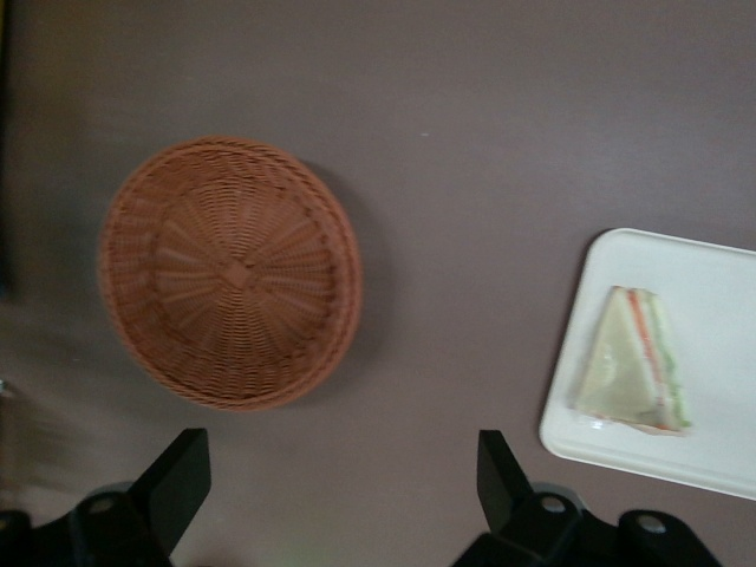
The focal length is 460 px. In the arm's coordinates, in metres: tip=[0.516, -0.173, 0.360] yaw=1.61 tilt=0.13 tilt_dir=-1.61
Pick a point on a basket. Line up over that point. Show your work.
Basket: at (232, 274)
Where the gripper would land: (408, 286)
Error right in the picture: about -0.201 m
Error up in the picture: about 0.015 m
Picture right, in the arm's axes = (cos(yaw), sin(yaw)) = (cos(1.61), sin(1.61)) = (-0.039, 0.999)
Picture up, in the arm's axes = (-sin(yaw), cos(yaw)) = (-0.999, -0.039)
Move = error right * picture right + error up * picture up = -0.201 * (-0.039, 0.999) + 0.015 * (-0.999, -0.039) = (-0.007, -0.201) m
New position = tip + move = (0.516, -0.173) + (-0.007, -0.201) = (0.509, -0.374) m
Distance to move = sqrt((-0.007)^2 + (-0.201)^2) = 0.201 m
Lined up to begin with (within 0.02 m)? 0.201 >= 0.02, so no
